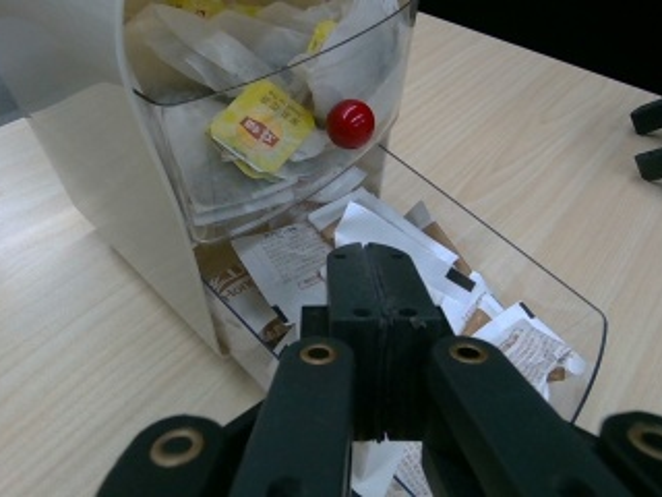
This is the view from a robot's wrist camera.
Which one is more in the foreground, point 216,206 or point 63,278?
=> Point 216,206 is nearer.
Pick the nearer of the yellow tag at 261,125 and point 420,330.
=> Pretty sure it's point 420,330.
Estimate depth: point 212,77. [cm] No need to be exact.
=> Looks like 17 cm.
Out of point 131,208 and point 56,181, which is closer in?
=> Looks like point 131,208.
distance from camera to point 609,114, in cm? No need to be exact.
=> It's 42 cm away.
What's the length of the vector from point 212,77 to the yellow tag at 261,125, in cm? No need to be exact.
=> Best guess: 3 cm.
